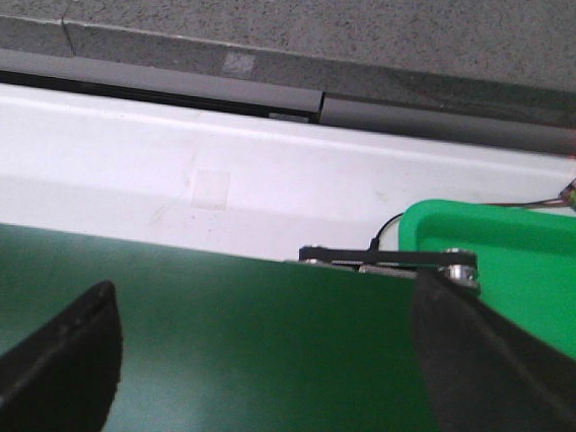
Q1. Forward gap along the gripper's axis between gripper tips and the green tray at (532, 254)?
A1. 10.6 in

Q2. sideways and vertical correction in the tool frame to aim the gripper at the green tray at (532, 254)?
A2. Right: 8.6 in; down: 5.3 in

